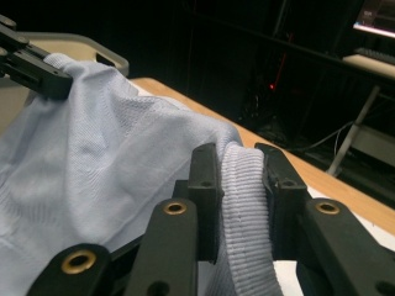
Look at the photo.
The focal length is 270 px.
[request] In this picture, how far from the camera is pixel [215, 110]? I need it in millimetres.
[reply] 1715
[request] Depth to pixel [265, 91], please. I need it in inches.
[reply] 78.1
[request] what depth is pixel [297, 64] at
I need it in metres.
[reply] 1.753
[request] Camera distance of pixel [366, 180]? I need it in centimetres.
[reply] 168.6
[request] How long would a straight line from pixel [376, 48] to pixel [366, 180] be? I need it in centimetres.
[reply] 83.2
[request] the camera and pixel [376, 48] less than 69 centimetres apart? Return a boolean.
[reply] False
